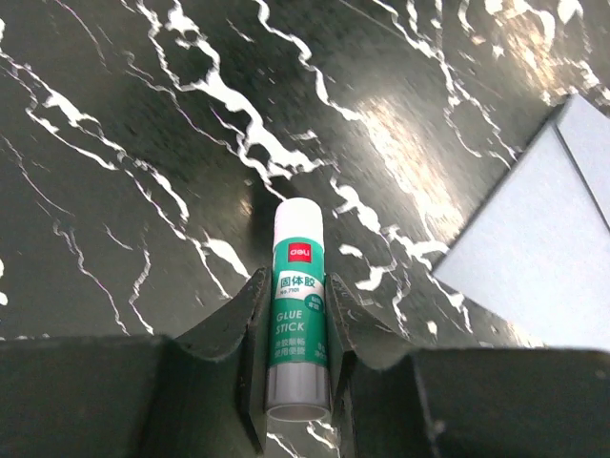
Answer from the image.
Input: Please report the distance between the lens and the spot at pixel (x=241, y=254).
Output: Approximately 19.3 centimetres.
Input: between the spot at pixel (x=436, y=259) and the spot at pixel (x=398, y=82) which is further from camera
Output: The spot at pixel (x=436, y=259) sits farther back.
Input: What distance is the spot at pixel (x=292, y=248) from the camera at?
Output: Somewhere near 14.1 centimetres.
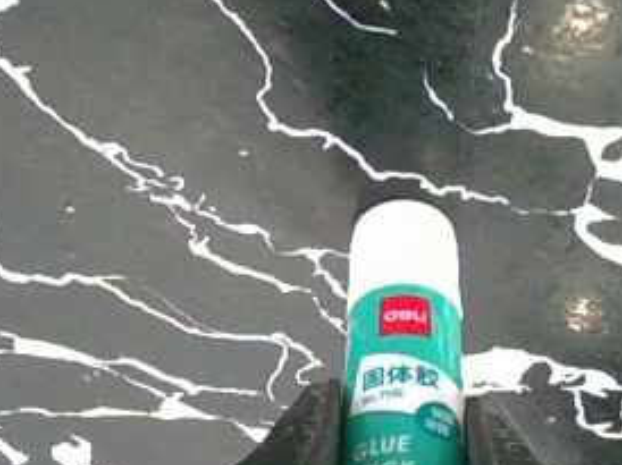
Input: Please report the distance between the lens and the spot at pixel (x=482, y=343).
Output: Approximately 18.6 centimetres.
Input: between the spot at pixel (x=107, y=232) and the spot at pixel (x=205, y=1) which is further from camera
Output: The spot at pixel (x=107, y=232) sits farther back.
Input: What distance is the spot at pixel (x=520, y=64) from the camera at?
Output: Somewhere near 14.3 centimetres.
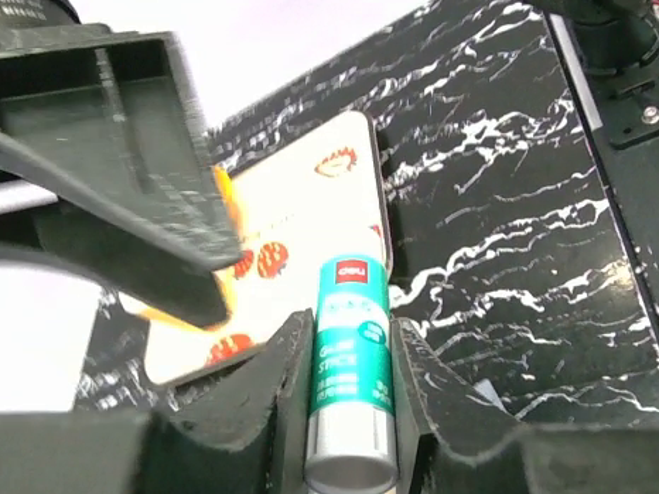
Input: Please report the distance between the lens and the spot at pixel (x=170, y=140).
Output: Approximately 18.4 centimetres.
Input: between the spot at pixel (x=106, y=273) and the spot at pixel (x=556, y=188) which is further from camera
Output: The spot at pixel (x=556, y=188) sits farther back.
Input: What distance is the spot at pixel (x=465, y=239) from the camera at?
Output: Somewhere near 49.2 centimetres.
